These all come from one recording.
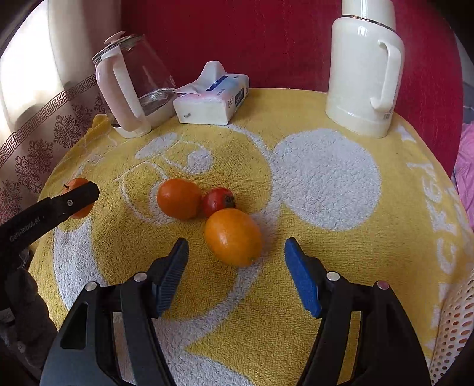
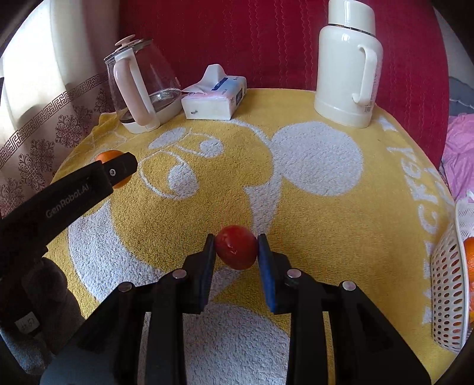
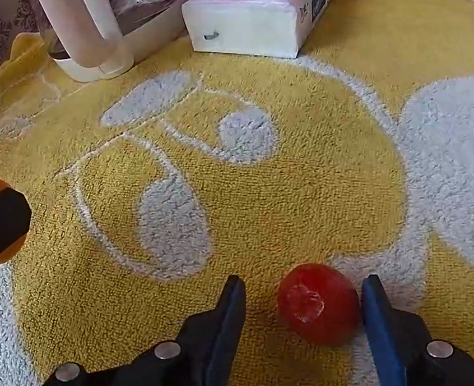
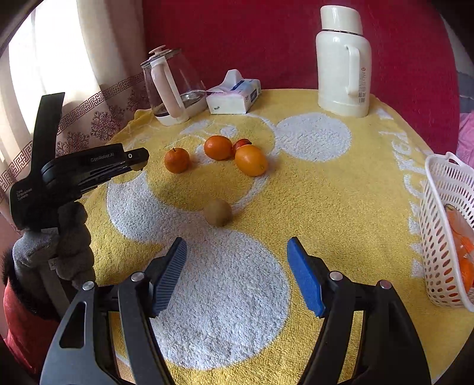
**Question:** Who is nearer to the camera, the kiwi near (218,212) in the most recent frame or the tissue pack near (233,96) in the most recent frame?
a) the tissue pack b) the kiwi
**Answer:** b

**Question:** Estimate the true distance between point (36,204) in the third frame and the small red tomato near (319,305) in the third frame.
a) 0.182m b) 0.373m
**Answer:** a

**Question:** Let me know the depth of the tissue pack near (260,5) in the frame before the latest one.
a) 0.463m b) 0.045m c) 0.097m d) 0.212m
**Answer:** d

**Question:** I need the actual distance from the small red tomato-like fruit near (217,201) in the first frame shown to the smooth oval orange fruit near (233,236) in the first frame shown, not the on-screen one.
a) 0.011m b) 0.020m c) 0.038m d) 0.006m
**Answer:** c

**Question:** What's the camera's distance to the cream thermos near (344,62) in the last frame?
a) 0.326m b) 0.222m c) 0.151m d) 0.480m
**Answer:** b

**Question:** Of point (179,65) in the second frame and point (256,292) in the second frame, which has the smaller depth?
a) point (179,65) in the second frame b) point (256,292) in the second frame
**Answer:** b

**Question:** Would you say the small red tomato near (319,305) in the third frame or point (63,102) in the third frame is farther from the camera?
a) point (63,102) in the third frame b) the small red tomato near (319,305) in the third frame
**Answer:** a

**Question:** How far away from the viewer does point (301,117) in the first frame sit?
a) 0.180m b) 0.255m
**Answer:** b

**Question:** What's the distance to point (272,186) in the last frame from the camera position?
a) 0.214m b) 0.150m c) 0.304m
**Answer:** a

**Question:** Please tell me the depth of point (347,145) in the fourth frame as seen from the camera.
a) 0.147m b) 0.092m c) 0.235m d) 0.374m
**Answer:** c

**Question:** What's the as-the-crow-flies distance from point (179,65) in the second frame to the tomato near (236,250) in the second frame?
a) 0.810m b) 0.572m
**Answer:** a

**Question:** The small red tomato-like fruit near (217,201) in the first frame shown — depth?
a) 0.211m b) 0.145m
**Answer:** b

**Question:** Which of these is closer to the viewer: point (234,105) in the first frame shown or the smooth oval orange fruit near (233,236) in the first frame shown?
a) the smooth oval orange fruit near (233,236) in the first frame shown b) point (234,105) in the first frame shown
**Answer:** a

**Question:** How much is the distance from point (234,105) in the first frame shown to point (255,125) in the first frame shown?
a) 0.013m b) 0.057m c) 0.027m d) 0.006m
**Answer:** b

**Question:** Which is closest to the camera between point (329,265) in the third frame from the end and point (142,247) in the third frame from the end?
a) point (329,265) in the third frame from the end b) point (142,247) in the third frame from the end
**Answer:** a

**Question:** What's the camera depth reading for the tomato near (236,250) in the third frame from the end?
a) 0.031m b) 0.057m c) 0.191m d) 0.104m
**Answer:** d

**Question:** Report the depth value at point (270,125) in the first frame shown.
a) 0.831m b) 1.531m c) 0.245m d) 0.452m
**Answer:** c

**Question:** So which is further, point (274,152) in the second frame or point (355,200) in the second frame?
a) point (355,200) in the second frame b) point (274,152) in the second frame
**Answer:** b

